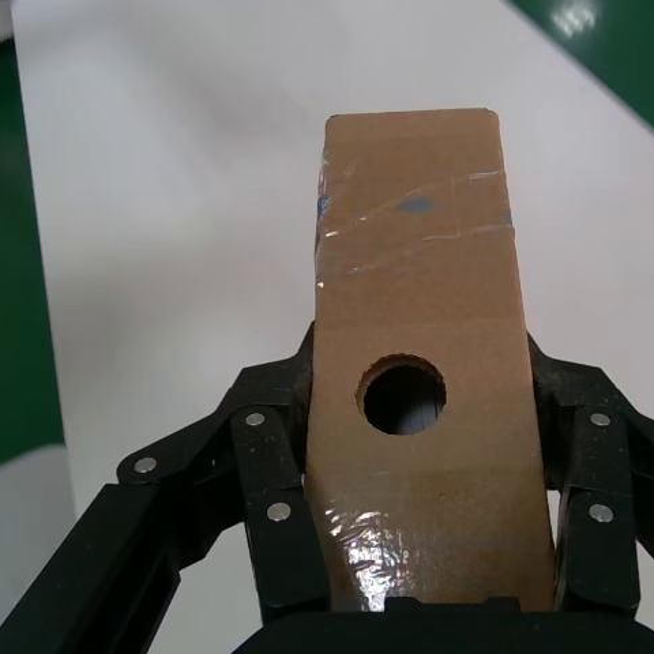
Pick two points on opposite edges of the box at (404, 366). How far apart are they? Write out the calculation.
Actual span: about 5.0 cm
Endpoints: (313, 378), (528, 352)
Span in the image = sqrt((528 - 313)^2 + (378 - 352)^2) = 217 px
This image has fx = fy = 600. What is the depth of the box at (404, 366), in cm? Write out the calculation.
Depth = focal length * actual span / span in the image = 600 * 5.0 / 217 = 13.8 cm
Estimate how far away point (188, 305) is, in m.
0.54
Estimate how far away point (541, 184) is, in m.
0.54
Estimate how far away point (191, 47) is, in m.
0.74
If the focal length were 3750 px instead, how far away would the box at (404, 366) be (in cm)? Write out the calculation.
Depth = focal length * actual span / span in the image = 3750 * 5.0 / 217 = 86.4 cm
